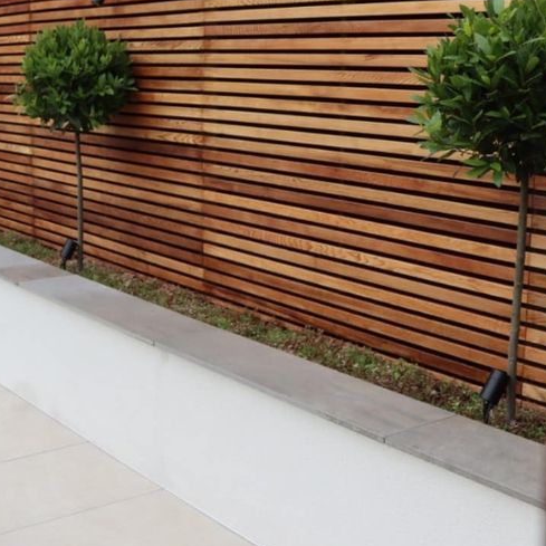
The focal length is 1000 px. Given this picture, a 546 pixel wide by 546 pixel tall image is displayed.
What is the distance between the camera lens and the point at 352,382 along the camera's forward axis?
13.4ft

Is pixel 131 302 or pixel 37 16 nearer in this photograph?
pixel 131 302

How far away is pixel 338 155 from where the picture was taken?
4987 mm

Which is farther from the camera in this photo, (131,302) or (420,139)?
(131,302)

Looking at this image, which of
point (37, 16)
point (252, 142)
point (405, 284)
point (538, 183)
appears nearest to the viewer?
point (538, 183)

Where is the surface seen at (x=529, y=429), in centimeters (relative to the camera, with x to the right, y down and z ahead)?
(102, 62, 400)

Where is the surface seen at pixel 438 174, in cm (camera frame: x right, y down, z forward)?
(74, -44, 449)

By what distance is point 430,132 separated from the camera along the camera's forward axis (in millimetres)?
3781

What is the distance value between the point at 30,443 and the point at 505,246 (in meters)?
2.69

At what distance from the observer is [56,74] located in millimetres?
6210

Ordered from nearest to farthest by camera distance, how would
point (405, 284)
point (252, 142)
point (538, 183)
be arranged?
point (538, 183) < point (405, 284) < point (252, 142)

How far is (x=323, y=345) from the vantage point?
5.13m

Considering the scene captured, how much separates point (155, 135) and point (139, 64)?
50cm

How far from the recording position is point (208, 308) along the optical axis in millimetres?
5984

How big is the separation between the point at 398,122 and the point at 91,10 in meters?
3.23

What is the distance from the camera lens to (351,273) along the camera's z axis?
5.03 m

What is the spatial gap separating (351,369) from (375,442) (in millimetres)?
1210

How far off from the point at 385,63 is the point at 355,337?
4.53ft

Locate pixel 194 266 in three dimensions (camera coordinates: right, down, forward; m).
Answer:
(-0.49, -0.04, 6.26)

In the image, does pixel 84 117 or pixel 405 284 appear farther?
pixel 84 117

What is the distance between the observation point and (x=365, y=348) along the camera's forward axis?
5.02 meters

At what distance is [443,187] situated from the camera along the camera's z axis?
446 cm

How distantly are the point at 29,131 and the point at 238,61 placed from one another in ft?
9.90
